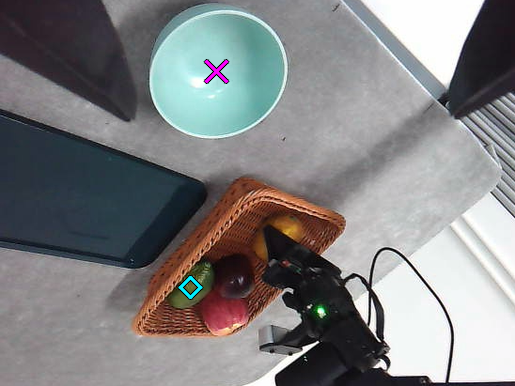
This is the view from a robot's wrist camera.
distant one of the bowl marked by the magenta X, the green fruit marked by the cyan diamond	the green fruit
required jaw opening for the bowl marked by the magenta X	0.116 metres
